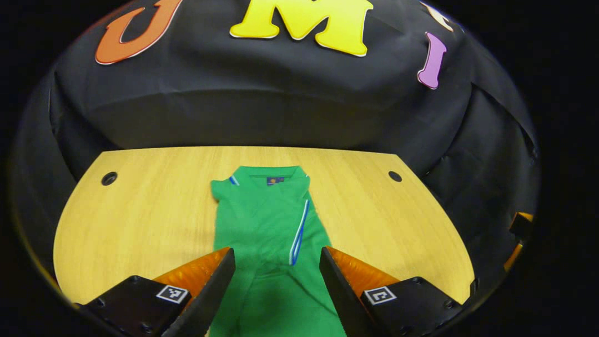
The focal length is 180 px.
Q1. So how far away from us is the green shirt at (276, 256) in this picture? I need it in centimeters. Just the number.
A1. 24.5

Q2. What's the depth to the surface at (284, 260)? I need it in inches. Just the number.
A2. 9.6

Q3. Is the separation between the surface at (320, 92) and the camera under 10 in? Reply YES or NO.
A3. NO

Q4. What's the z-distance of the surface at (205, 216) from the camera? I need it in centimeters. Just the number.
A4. 29.3

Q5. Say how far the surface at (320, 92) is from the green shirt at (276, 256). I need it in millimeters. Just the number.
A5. 415

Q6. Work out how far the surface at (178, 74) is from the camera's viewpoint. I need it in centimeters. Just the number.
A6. 27.5

